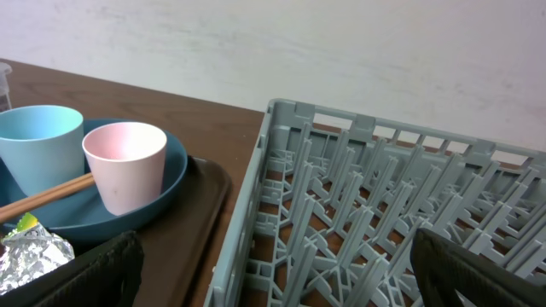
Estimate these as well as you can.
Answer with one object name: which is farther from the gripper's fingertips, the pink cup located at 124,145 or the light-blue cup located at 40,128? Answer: light-blue cup
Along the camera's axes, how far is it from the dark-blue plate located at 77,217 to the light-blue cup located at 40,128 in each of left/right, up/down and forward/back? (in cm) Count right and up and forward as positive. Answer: (-4.8, 9.4, 1.2)
